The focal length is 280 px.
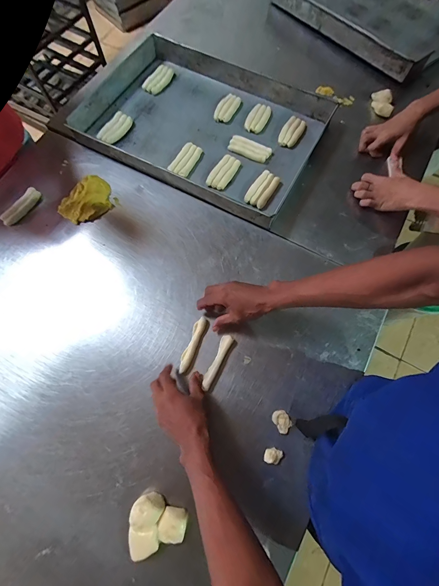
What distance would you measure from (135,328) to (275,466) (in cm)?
39.0

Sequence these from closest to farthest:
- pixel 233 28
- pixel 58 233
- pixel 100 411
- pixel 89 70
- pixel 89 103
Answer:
1. pixel 100 411
2. pixel 58 233
3. pixel 89 103
4. pixel 233 28
5. pixel 89 70

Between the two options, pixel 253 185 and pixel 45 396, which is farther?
pixel 253 185

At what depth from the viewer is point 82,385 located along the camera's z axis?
1.914ft

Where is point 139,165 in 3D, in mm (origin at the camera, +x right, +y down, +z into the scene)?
(-207, -329, 728)

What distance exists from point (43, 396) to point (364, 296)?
62.8cm

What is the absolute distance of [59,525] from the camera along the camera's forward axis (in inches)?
19.94

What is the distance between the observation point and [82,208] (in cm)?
69.5

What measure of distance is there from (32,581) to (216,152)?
3.196 feet

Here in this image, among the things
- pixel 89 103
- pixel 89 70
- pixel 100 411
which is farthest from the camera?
pixel 89 70

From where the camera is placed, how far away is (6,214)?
2.319 feet

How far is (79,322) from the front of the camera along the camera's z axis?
2.068 ft

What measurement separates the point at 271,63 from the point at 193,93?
39.7 cm

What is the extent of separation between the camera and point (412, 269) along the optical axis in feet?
1.192

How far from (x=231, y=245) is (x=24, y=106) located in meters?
2.195

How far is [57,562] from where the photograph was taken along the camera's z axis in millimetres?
488

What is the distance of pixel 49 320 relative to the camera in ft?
2.085

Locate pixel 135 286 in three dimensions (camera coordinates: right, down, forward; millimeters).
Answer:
(-193, -14, 648)

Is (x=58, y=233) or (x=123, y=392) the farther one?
(x=58, y=233)

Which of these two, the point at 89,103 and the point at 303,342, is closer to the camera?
the point at 303,342

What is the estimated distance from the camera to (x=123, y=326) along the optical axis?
2.039 ft

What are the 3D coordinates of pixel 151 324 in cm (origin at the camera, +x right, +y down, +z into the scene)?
(-14.9, 6.9, 62.0)

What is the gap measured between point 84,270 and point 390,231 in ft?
2.458
